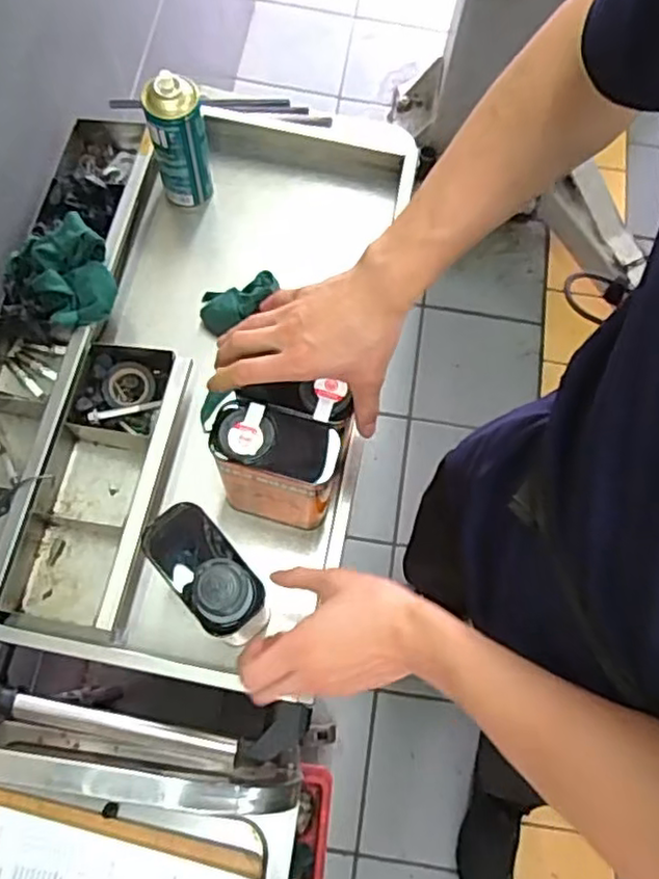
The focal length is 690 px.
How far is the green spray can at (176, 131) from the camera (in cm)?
83.4
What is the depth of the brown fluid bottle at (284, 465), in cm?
70.2
